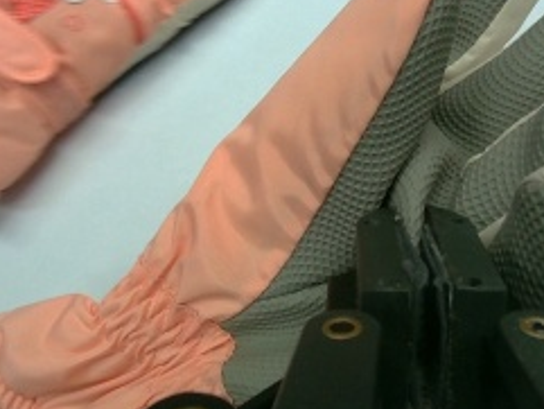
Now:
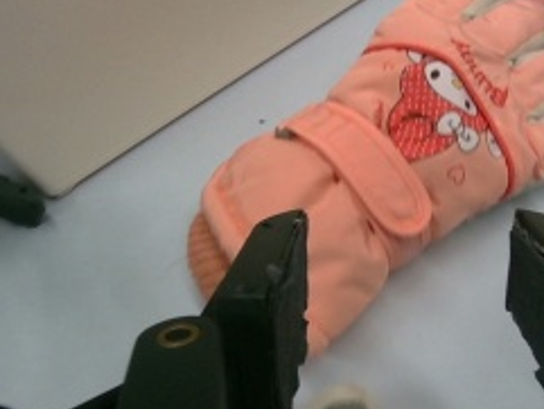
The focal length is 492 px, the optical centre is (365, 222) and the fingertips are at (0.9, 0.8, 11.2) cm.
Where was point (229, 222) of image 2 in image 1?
out of view
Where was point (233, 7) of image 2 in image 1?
out of view
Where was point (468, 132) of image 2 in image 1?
out of view
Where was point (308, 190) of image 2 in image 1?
out of view
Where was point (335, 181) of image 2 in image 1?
out of view
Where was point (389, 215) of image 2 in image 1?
[12, 69]
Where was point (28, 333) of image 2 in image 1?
out of view
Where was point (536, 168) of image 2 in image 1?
[157, 6]
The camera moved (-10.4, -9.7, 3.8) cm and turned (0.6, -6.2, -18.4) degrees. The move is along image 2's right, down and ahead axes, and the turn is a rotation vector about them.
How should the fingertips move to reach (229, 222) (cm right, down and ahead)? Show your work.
Same point in image 1: out of view, so can't triangulate
Estimated depth ≈ 17.3 cm
Right of the camera = (x - centre x) · depth / focal length = (229 - 365) · 17.3 / 492 = -4.8 cm
Down from the camera = (y - centre y) · depth / focal length = (222 - 222) · 17.3 / 492 = 0.0 cm
Offset = (right, down, depth) - fingertips = (-4.8, 0.0, 17.3) - (0.9, 0.8, 11.2) = (-5.7, -0.8, 6.1) cm
Is that point where the fingertips would close? no
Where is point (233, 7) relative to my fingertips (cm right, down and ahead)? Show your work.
Same point in image 1: out of view, so can't triangulate
Estimated depth ≈ 24.1 cm
Right of the camera = (x - centre x) · depth / focal length = (233 - 365) · 24.1 / 492 = -6.5 cm
Down from the camera = (y - centre y) · depth / focal length = (7 - 222) · 24.1 / 492 = -10.5 cm
Offset = (right, down, depth) - fingertips = (-6.5, -10.5, 24.1) - (0.9, 0.8, 11.2) = (-7.4, -11.3, 12.9) cm
Is that point where the fingertips would close? no
